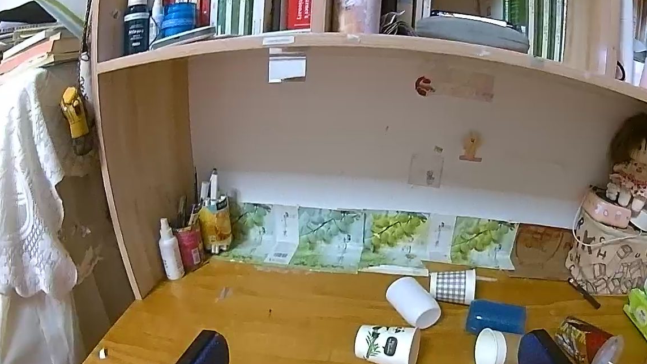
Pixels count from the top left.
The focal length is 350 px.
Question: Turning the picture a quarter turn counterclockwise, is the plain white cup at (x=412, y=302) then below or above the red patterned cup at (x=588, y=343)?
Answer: below

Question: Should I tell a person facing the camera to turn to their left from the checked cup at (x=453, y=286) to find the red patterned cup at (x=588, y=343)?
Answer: yes

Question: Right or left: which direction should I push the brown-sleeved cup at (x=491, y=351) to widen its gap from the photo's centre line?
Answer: right

